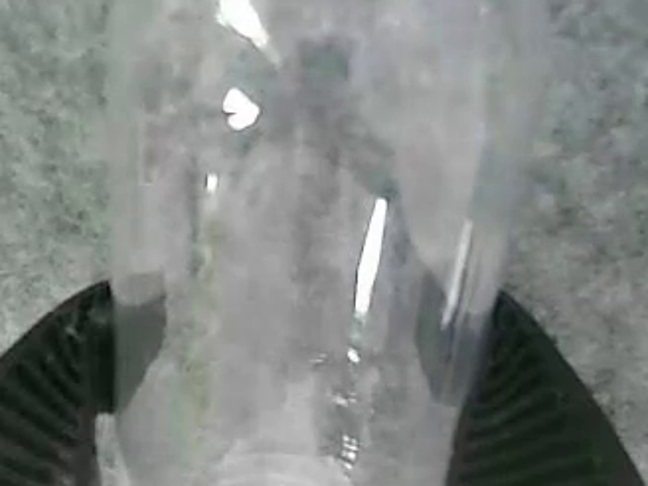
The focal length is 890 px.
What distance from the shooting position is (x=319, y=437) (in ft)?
0.43

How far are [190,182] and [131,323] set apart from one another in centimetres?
2.3

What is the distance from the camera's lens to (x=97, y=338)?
0.376 feet

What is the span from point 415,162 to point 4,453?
5.6 cm

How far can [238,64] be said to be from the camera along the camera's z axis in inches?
4.10

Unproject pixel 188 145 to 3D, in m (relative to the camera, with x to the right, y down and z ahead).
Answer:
(-0.017, -0.012, 0.112)

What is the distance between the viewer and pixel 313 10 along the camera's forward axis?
9.9 centimetres

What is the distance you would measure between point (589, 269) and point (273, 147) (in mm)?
44

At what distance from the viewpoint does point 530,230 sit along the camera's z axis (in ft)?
0.37

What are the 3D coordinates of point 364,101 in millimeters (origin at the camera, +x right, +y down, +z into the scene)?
(5, -17, 104)

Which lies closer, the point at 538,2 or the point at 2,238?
the point at 538,2

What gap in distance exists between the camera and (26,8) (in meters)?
0.11

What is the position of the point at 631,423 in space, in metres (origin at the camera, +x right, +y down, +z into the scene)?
(0.044, 0.025, 0.131)

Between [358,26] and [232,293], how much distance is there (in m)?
0.04

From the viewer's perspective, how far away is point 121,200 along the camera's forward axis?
120 millimetres

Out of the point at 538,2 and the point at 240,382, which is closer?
the point at 538,2

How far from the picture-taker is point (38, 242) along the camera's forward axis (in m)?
0.13

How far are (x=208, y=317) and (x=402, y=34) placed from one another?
4.9cm

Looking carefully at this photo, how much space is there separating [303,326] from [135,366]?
0.080 feet

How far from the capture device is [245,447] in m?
0.14
